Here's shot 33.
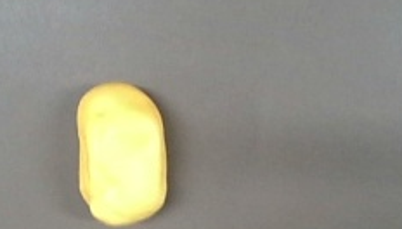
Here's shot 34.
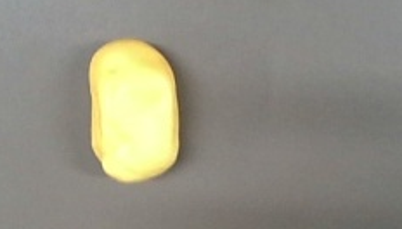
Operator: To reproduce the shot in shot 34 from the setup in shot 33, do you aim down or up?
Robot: Down.
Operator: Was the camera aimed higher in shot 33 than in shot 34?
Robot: Yes.
